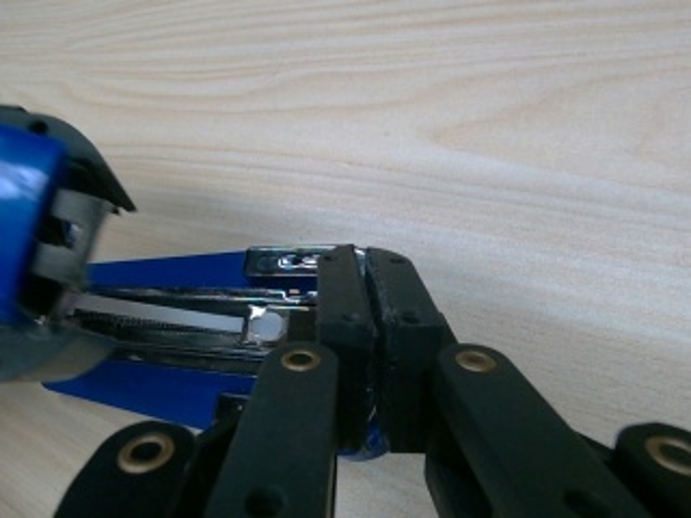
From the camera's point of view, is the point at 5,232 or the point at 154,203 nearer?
the point at 5,232

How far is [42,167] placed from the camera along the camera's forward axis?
7.4 cm

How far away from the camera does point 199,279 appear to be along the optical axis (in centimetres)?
13.7

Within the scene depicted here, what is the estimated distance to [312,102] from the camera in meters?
0.185

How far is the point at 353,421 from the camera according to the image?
6.9 centimetres

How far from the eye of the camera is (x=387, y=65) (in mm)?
178

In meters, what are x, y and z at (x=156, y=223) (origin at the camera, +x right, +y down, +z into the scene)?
(-0.077, -0.015, 0.188)

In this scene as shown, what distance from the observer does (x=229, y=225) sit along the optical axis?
0.174 m

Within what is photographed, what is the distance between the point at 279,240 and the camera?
0.163 m

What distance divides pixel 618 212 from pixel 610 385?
0.151 ft

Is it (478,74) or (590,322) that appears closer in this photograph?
(590,322)

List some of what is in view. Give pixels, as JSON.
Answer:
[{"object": "metal magazine channel", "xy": [175, 318]}]

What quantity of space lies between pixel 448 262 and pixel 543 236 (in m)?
0.027

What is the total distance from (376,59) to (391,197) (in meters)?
0.063

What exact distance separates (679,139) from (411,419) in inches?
4.55

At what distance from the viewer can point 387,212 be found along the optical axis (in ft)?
0.501

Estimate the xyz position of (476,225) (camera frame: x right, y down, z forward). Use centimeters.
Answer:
(3.8, -1.0, 14.1)

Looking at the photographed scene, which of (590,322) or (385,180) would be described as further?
(385,180)
